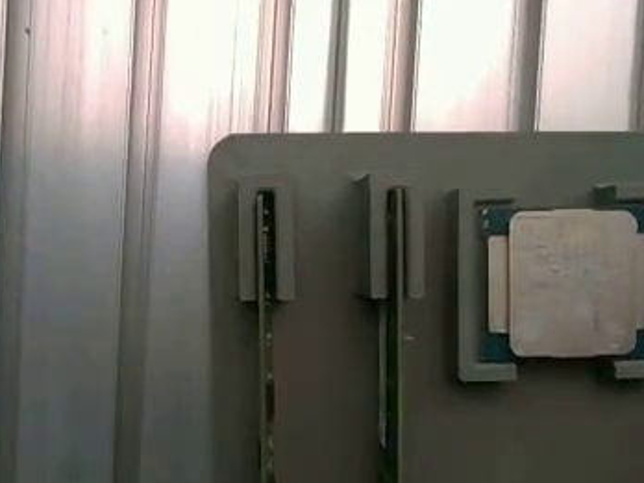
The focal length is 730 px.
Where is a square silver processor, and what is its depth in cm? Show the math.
Position in the image: (569, 269)
Opposite edges: (569, 210), (569, 358)
Span in pixels = 358 - 210 = 148 px
Real span ≈ 4.3 cm
Distance from the camera = focal length × real span / span in pixels = 730 × 4.3 / 148 = 21.2 cm
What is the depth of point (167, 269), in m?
0.23
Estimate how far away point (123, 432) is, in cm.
23.0
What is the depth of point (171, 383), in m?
0.23
